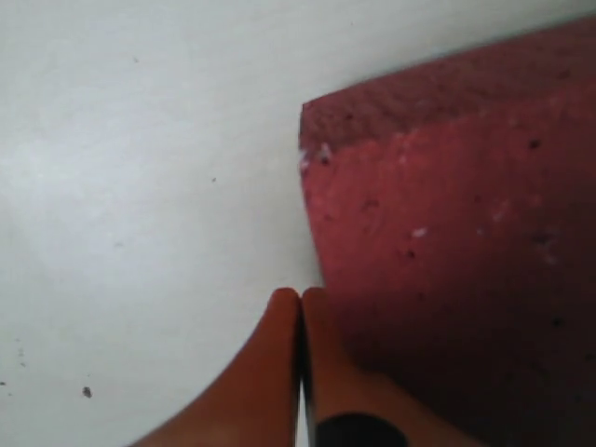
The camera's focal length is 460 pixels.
depth excess of the spot at (283, 41) over the spot at (432, 200) - 2.1 in
depth of the spot at (351, 354) - 3.3 in
the spot at (52, 231) depth (from camera) - 5.7 in
the spot at (37, 303) depth from viewpoint - 6.0 in
the spot at (13, 58) camera depth - 5.1 in
lens-to-spot at (33, 117) distance - 5.3 in
the spot at (283, 41) → the spot at (52, 231) length - 3.6 in
